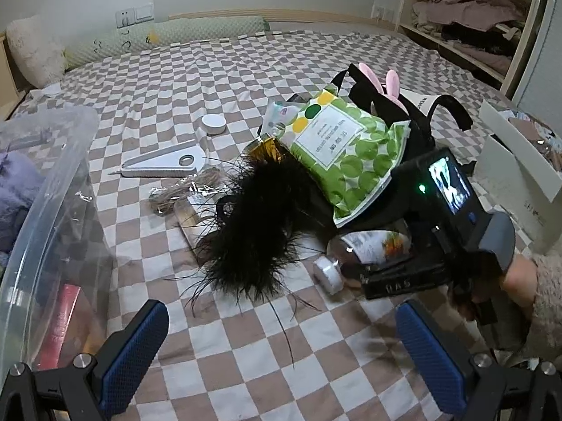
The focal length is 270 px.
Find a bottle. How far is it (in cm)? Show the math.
Pixel: (365, 247)
Edge pixels: (319, 282), (390, 230)
Size in pixels = √((390 - 319)² + (282 - 230)²) = 88 px
Actual size ≈ 10.4 cm
Distance from the camera = focal length · actual size / size in pixels = 270 · 10.4 / 88 = 31.9 cm
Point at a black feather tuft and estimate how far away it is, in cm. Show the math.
Pixel: (273, 201)
Edge pixels: (204, 284), (309, 172)
Size in pixels = √((309 - 204)² + (284 - 172)²) = 154 px
Actual size ≈ 18.9 cm
Distance from the camera = focal length · actual size / size in pixels = 270 · 18.9 / 154 = 33.1 cm
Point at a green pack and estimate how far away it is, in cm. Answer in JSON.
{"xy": [348, 147], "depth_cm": 30.1}
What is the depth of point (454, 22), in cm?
88.9
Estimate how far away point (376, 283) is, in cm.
22.4
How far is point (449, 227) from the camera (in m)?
0.181
